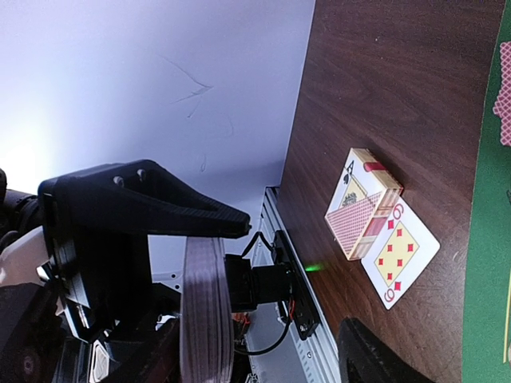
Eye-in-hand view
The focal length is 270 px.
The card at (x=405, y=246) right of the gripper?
Yes

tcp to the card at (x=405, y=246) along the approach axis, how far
Only counting the approach direction, the card at (x=405, y=246) is forward of the fingertip plane by 104 millimetres.

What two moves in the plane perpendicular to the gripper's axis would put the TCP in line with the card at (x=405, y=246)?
To center the card at (x=405, y=246) on the tool axis, the gripper moves 120 millimetres right and 38 millimetres down.

